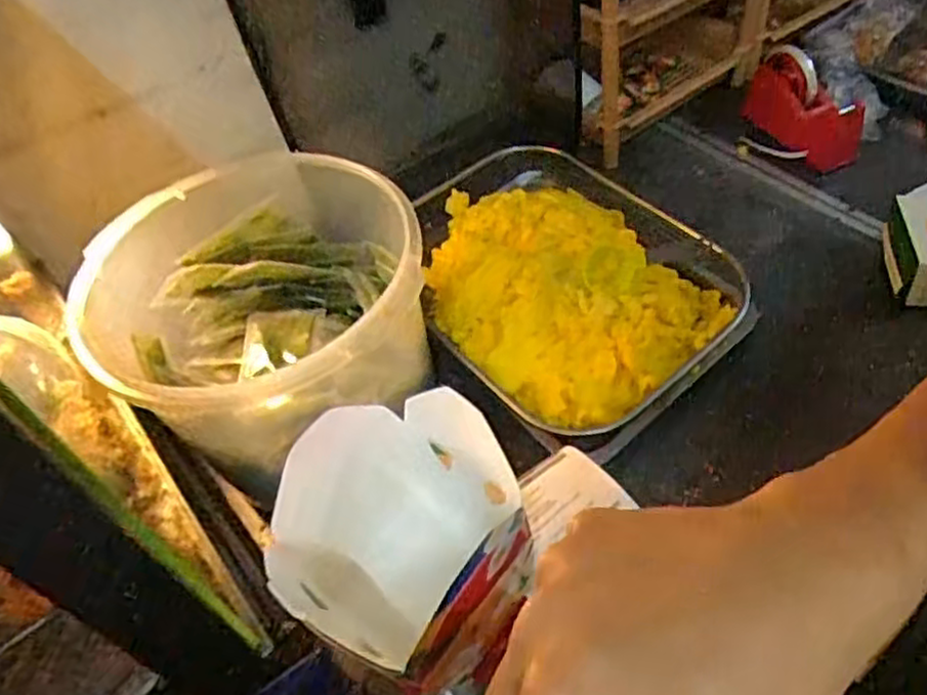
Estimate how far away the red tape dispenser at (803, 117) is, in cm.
93.4
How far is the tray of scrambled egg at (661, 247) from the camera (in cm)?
76.5
